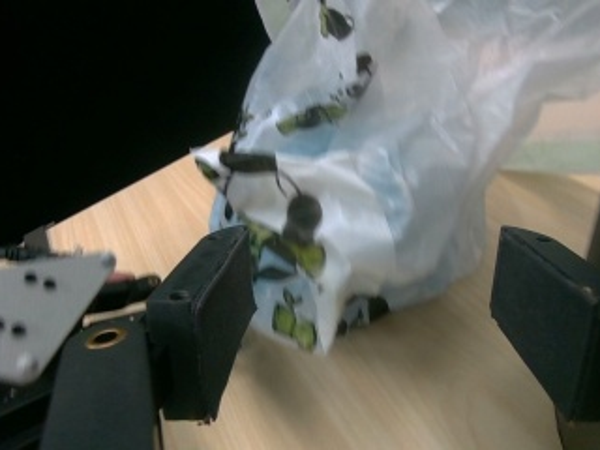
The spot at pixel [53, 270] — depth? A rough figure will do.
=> 18 centimetres
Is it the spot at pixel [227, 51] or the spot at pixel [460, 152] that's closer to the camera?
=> The spot at pixel [460, 152]
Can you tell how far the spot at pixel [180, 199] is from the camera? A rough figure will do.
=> 41 centimetres
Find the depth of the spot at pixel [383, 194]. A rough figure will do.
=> 15 centimetres
